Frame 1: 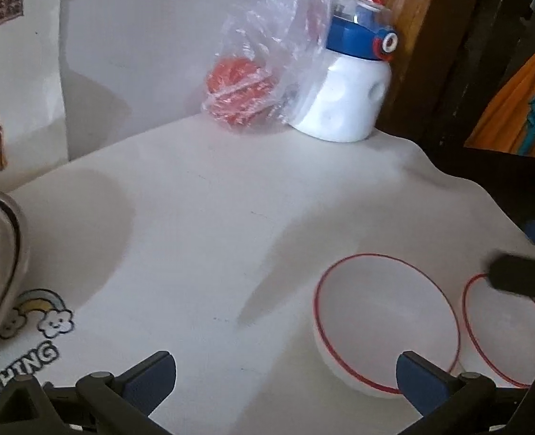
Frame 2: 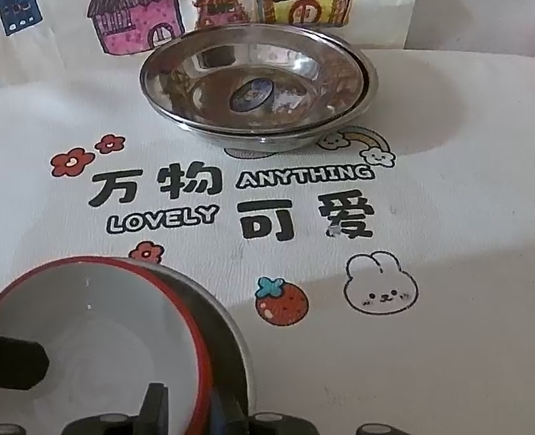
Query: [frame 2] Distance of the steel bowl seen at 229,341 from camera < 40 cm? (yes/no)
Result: yes
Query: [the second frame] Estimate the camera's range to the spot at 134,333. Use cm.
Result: approx. 16.1 cm
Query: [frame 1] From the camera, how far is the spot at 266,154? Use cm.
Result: approx. 33.6 cm
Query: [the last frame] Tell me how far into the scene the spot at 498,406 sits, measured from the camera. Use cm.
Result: approx. 20.8 cm
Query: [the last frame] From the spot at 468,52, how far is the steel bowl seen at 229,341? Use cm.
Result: approx. 40.2 cm
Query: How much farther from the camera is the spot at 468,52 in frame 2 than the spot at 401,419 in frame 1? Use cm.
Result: 27.4 cm
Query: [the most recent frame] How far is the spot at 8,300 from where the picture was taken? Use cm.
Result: approx. 15.2 cm
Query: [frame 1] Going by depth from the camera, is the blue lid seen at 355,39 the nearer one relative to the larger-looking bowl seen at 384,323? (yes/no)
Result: no
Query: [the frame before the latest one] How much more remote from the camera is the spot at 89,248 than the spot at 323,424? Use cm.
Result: approx. 6.4 cm
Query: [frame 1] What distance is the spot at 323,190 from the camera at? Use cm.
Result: approx. 30.7 cm
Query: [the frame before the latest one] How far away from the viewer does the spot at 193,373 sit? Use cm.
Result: approx. 17.1 cm
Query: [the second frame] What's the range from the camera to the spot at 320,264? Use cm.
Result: approx. 26.6 cm
